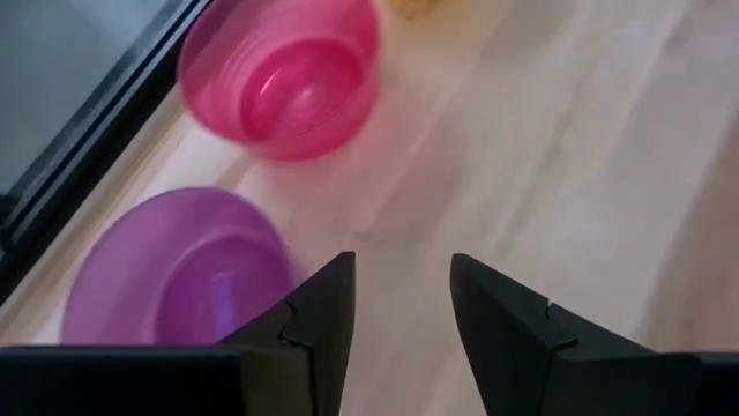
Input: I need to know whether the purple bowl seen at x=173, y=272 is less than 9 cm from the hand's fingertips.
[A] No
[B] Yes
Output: [A]
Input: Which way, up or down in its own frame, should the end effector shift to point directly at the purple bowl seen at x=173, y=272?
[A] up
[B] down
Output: [B]
